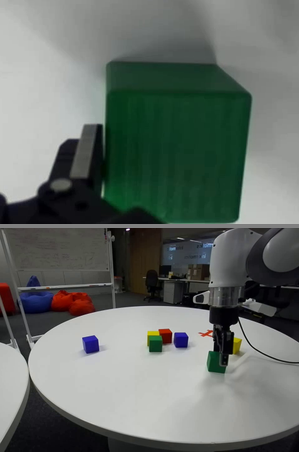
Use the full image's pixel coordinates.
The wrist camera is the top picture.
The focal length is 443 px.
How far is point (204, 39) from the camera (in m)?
0.196
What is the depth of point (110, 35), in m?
0.192
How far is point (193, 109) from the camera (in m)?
0.151
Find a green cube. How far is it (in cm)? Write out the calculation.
Pixel: (178, 154)
Edge pixels: (105, 140), (246, 145)
Size in the image = √((246 − 105)² + (145 − 140)²) = 141 px
Actual size ≈ 4.9 cm
Depth = focal length × actual size ÷ size in the image = 443 × 4.9 ÷ 141 = 15.4 cm
